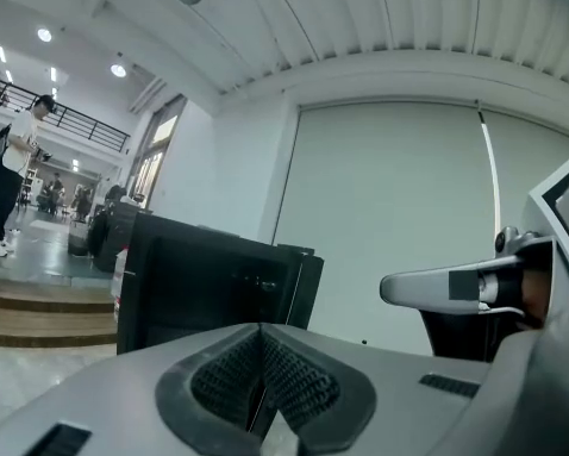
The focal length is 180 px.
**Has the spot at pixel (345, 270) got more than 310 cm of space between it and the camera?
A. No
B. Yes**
A.

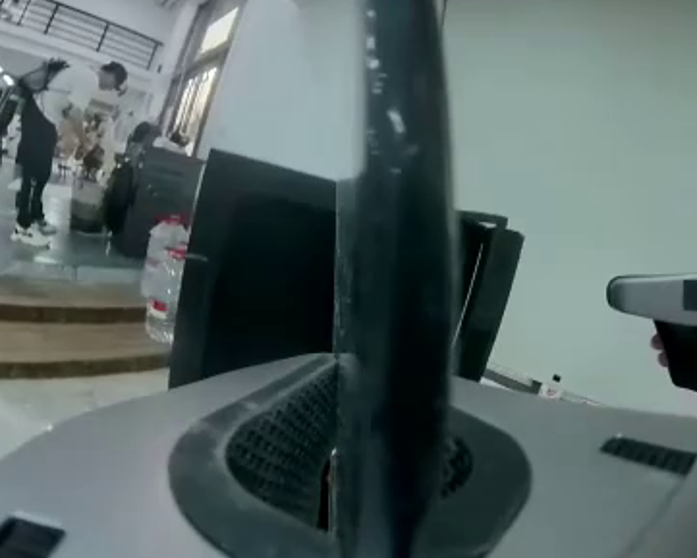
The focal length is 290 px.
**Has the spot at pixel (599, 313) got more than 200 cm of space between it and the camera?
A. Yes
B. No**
B.

